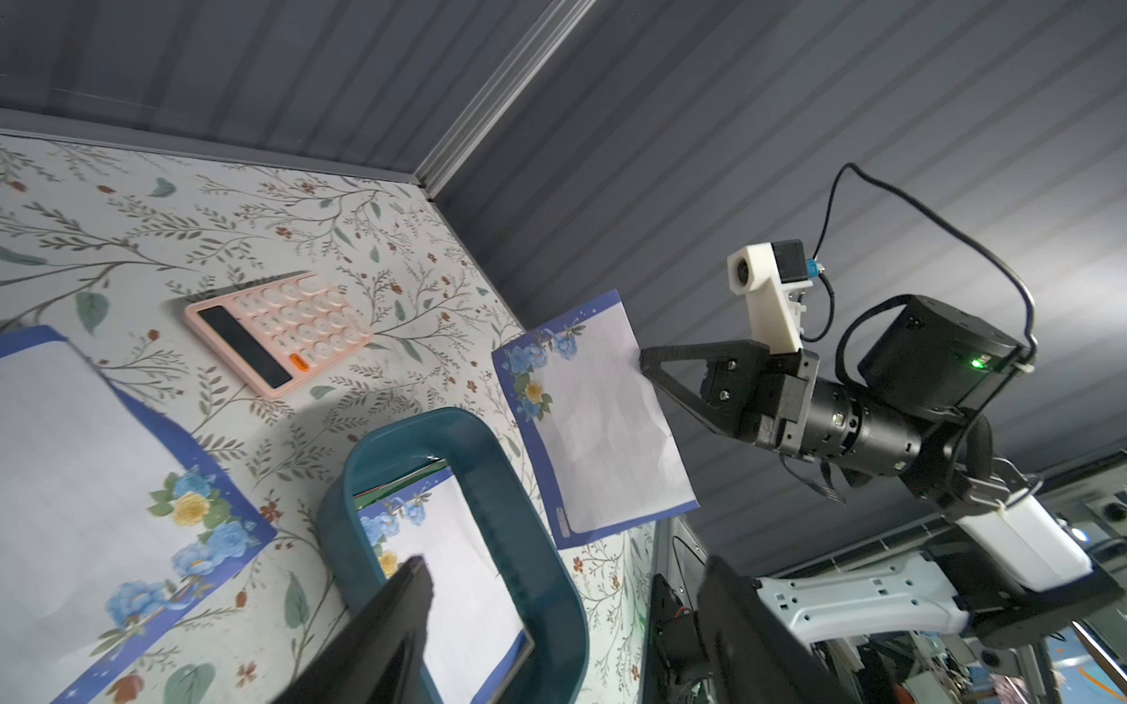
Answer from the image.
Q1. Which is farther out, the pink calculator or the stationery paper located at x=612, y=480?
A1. I'd go with the pink calculator.

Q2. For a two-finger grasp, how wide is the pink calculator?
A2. Best guess: 8.9 cm.

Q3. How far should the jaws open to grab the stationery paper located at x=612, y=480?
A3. About 10.6 cm.

